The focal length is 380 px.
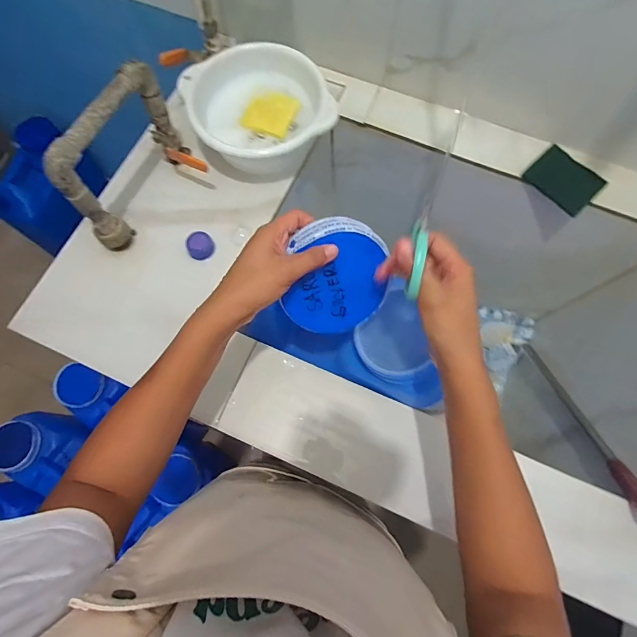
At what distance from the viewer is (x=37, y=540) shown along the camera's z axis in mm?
244

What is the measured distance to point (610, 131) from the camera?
1.879 ft

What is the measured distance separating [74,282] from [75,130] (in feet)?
0.843

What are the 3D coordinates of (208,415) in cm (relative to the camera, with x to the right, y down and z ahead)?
(-14.6, 12.9, 49.2)

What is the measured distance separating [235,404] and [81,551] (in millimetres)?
272

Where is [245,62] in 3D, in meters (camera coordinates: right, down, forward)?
(-0.113, -0.388, 0.596)

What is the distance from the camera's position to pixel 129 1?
1.114m

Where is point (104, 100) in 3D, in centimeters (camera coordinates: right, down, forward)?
(-25.4, -25.6, 45.6)

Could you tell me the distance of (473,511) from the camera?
32.3 centimetres

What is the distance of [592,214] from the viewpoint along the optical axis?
0.707 metres

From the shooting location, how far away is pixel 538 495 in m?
0.616

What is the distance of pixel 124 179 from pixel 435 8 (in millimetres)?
520

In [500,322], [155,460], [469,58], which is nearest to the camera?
[155,460]

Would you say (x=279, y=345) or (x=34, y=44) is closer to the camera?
(x=279, y=345)

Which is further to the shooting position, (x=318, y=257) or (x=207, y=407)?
(x=207, y=407)

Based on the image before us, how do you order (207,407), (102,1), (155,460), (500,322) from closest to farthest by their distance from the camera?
1. (155,460)
2. (207,407)
3. (500,322)
4. (102,1)

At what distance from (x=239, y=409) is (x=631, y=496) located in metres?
0.502

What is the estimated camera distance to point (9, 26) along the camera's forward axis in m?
1.141

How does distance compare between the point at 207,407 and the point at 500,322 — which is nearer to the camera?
the point at 207,407

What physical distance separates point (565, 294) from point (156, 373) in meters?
0.801

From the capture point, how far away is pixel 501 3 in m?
0.522

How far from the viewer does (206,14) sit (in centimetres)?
55.8

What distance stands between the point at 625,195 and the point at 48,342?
38.65 inches
